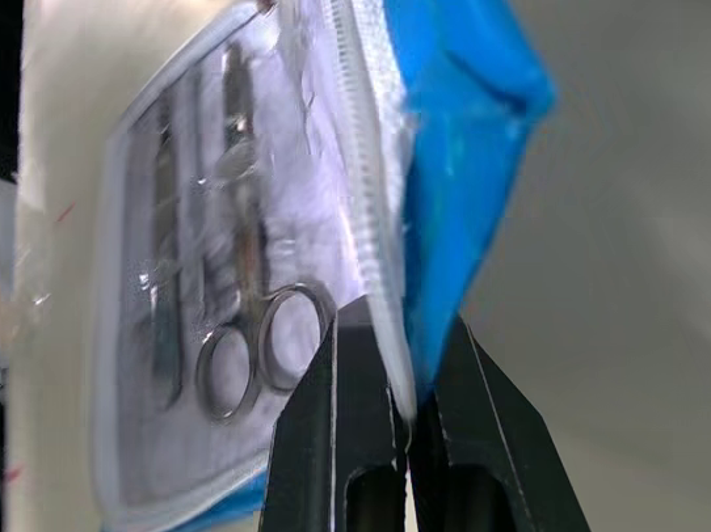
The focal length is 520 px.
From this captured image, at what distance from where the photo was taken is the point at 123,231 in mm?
182

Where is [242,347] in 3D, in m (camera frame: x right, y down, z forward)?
(-0.029, 0.021, 0.131)

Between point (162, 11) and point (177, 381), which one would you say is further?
point (162, 11)

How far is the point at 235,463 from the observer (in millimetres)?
118

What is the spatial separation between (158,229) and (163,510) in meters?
0.087

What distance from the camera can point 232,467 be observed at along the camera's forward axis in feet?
0.387

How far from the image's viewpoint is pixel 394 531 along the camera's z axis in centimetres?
6.1

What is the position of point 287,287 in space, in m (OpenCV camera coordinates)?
(-0.017, 0.005, 0.127)

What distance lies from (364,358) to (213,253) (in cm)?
9.0

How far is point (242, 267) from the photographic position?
0.453 feet

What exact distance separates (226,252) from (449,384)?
0.093 m

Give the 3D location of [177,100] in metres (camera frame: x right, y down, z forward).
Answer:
(-0.066, -0.061, 0.188)

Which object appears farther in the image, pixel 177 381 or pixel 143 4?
pixel 143 4

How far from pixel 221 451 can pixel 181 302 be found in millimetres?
47

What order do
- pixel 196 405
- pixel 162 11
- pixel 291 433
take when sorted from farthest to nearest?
pixel 162 11 → pixel 196 405 → pixel 291 433

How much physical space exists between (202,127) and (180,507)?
0.383 feet

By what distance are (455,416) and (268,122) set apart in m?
0.114

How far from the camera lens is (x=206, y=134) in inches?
6.64

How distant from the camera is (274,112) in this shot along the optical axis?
0.151 m

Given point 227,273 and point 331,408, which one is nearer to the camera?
point 331,408

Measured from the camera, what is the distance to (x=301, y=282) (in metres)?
0.125

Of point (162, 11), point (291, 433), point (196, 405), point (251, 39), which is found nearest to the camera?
point (291, 433)

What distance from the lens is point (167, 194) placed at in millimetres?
171
